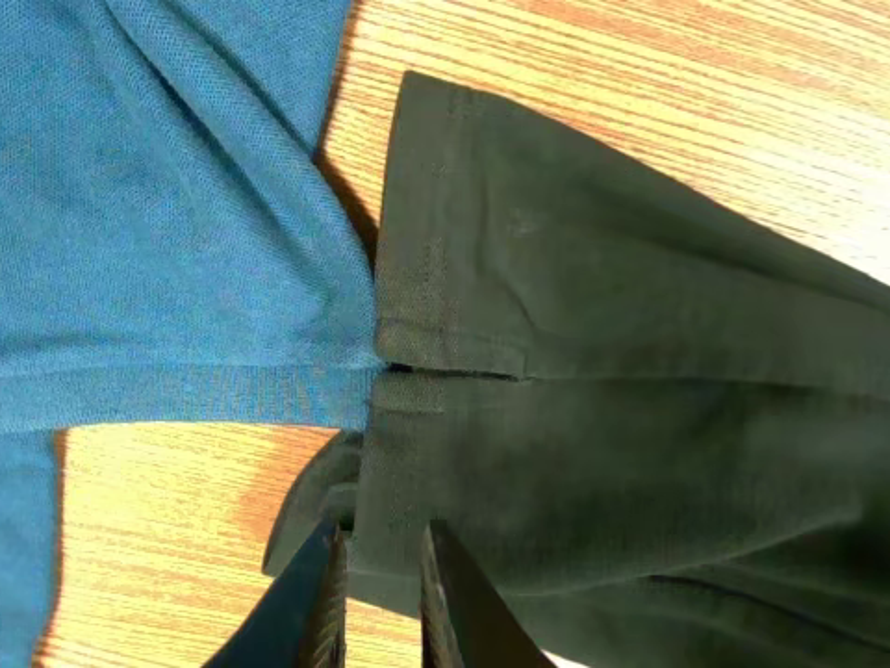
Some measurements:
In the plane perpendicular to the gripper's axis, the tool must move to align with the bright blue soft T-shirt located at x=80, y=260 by 4 inches left and 1 inch up.
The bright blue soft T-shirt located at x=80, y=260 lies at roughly 7 inches from the camera.
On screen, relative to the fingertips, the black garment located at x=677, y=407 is higher.
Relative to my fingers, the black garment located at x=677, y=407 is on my right.
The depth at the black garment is 8 inches.
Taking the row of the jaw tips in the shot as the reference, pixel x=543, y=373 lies above it.
